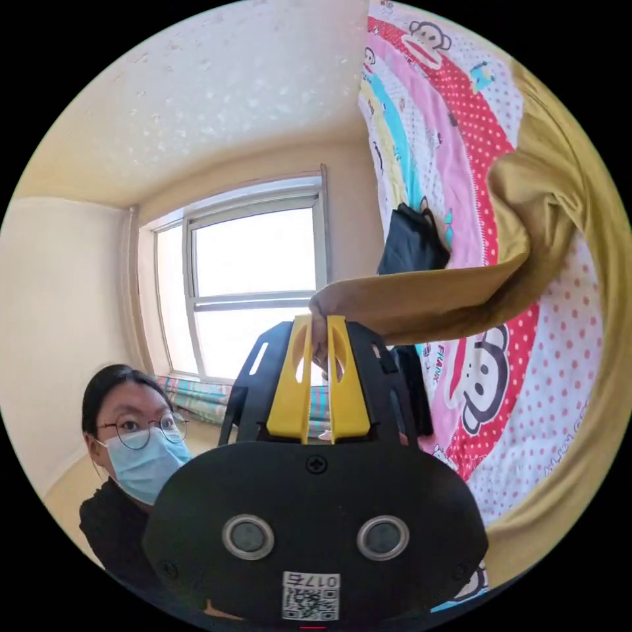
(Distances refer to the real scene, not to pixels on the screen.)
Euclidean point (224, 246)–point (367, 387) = 1.70 metres.
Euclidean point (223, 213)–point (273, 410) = 1.77 metres.
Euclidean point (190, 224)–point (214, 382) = 1.55 metres.
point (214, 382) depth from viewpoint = 1.61 metres.
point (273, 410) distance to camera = 0.06 metres.
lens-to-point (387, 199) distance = 0.56 metres.
